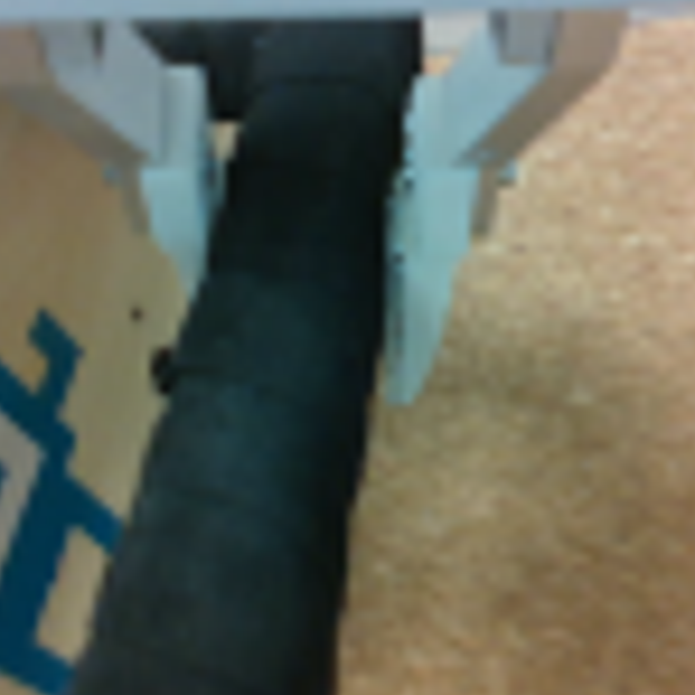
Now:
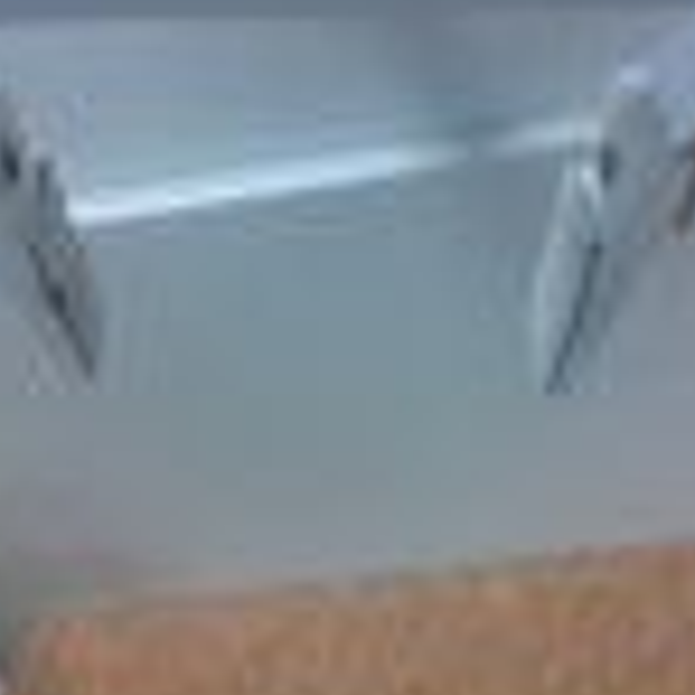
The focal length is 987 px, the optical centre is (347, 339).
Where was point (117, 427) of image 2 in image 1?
out of view
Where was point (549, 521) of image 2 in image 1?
out of view
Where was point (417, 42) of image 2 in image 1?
out of view
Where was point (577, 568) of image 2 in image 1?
out of view
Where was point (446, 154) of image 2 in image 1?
out of view
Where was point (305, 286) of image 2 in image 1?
out of view
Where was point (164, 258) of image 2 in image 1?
out of view
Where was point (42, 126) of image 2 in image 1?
out of view
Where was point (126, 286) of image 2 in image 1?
out of view
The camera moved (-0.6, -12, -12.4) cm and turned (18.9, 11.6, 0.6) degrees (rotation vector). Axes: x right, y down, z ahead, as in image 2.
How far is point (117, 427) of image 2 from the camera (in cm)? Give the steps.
In image 1: out of view, so can't triangulate
Estimated depth ≈ 46.6 cm
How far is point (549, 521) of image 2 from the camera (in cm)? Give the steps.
In image 1: out of view, so can't triangulate
Estimated depth ≈ 51.1 cm
